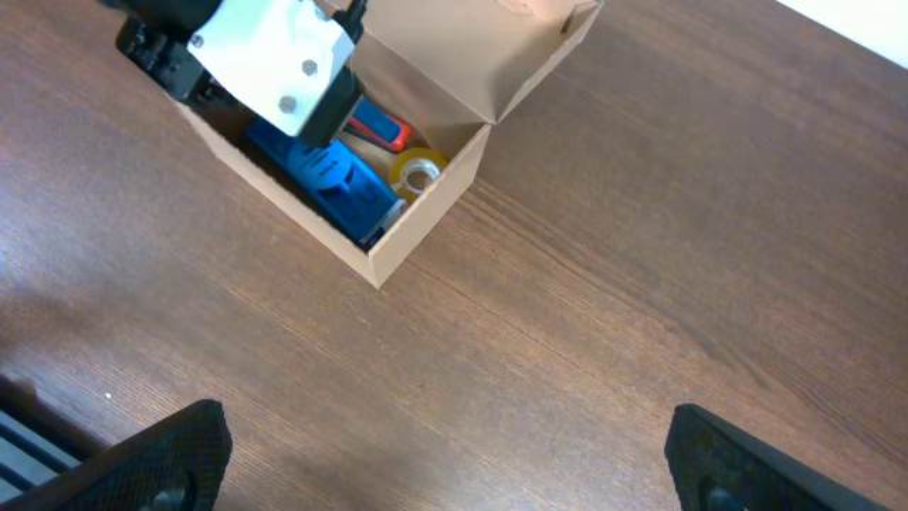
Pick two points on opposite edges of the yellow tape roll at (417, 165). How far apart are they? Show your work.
Physical size ≈ 5.0 cm
Edges: (395, 190), (434, 151)
Size in the image = sqrt((434 - 395)^2 + (190 - 151)^2) = 55 px
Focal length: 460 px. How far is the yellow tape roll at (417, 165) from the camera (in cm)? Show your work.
Distance from the camera = focal length * physical size / size in the image = 460 * 5.0 / 55 = 41.8 cm
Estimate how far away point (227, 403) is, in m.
0.36
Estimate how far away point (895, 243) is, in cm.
45.7
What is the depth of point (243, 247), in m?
0.40
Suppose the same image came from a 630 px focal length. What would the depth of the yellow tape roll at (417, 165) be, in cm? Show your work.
Distance from the camera = focal length * physical size / size in the image = 630 * 5.0 / 55 = 57.3 cm
